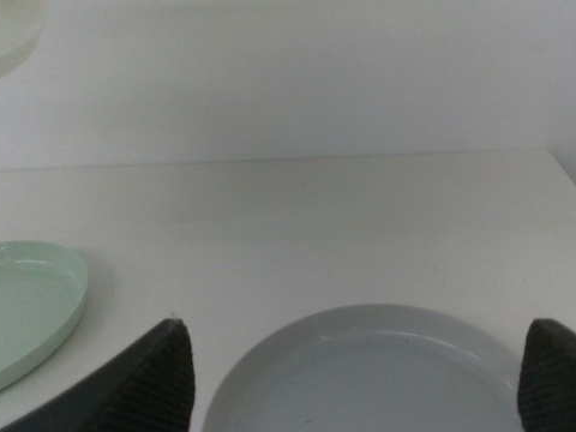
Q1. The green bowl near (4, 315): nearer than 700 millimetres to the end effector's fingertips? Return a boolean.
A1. true

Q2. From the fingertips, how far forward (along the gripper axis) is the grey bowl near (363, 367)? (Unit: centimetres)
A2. Estimated 18.9 centimetres.

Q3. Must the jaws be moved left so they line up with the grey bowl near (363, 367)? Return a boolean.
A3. false

